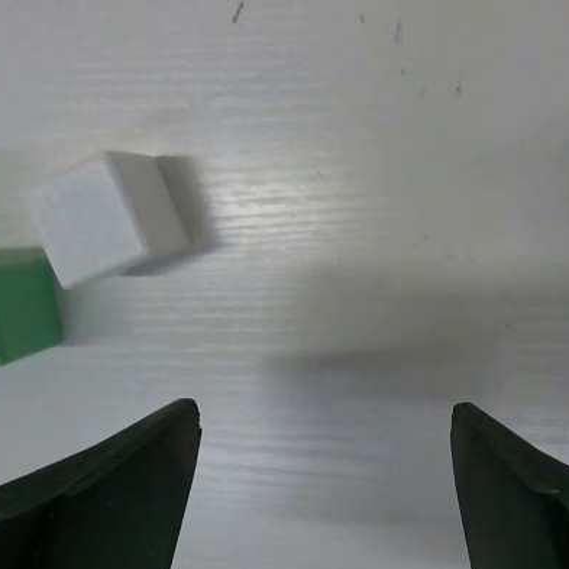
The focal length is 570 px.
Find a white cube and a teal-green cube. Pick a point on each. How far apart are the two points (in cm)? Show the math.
White cube: pixel (104, 216), depth ≈ 15.7 cm
Teal-green cube: pixel (7, 283), depth ≈ 16.9 cm
Gap in the image plane ≈ 3.8 cm
Depth gap = 16.9 - 15.7 = 1.2 cm
Distance = sqrt(gap in the image plane^2 + depth gap^2) = sqrt(3.8^2 + 1.2^2) = 4.0 cm
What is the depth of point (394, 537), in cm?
19.3
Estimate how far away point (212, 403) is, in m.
0.191
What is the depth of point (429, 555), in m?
0.193
